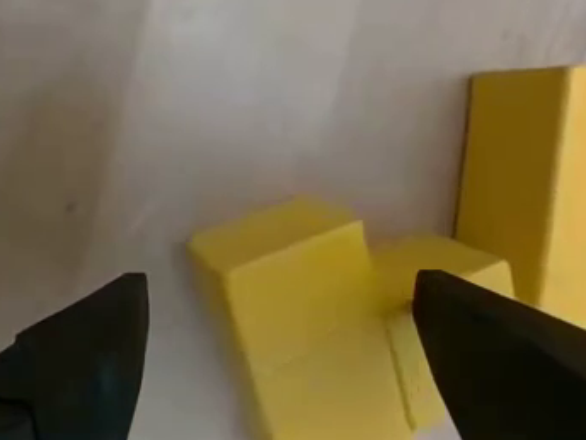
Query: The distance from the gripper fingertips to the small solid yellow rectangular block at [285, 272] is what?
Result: Approximately 0.9 centimeters.
